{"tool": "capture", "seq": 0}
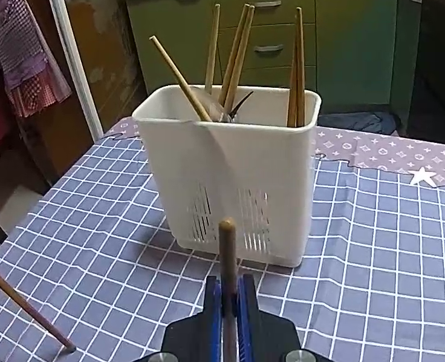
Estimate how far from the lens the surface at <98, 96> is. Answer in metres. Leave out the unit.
1.42
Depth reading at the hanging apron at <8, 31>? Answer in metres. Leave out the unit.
1.07
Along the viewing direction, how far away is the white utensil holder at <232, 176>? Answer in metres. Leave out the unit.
0.29
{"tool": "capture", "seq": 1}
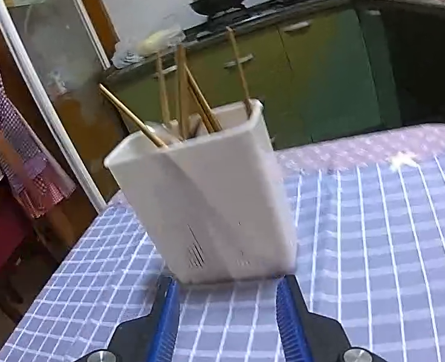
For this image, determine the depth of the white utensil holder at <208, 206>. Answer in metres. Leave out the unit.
0.33
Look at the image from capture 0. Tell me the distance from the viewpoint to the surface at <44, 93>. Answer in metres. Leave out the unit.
1.29
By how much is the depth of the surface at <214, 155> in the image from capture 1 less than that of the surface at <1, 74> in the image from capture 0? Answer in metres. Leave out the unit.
1.00
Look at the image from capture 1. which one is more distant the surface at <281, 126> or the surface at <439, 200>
surface at <281, 126>
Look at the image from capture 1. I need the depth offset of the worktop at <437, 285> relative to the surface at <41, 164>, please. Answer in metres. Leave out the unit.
-1.00
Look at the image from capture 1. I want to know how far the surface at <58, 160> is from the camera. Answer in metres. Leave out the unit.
1.36
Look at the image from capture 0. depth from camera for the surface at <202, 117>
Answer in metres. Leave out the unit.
0.28
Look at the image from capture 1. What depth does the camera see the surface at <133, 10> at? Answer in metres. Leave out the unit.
2.07
